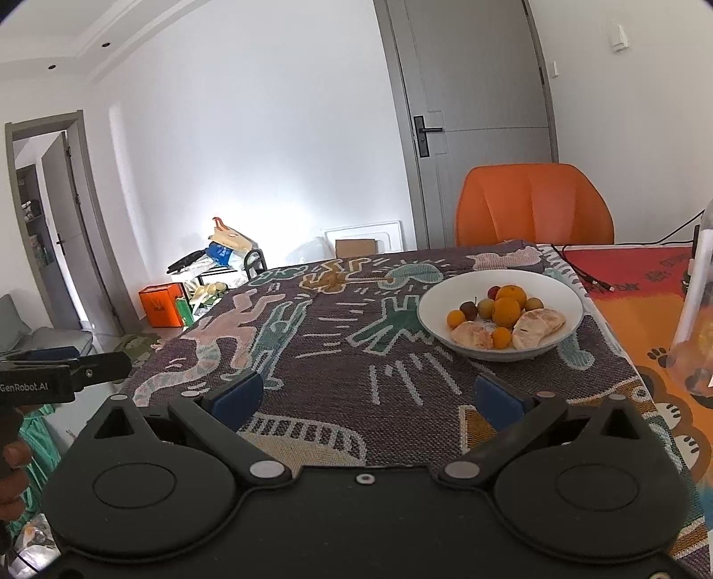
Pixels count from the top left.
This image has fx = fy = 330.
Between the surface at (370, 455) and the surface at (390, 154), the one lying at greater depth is the surface at (390, 154).
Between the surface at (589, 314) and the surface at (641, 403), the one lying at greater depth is the surface at (589, 314).
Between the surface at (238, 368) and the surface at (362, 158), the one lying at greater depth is the surface at (362, 158).
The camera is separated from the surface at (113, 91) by 1.765 m.
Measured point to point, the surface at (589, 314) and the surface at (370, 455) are 0.309 m apart.
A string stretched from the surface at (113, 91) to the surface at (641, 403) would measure 3.335 m.
